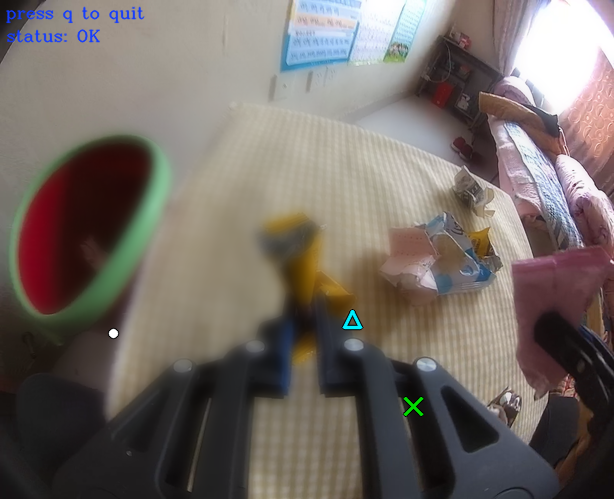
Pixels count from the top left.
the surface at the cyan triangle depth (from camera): 17.9 centimeters
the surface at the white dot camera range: 13.4 centimeters
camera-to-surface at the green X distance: 5.4 centimeters
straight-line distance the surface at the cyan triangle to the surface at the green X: 12.6 centimeters
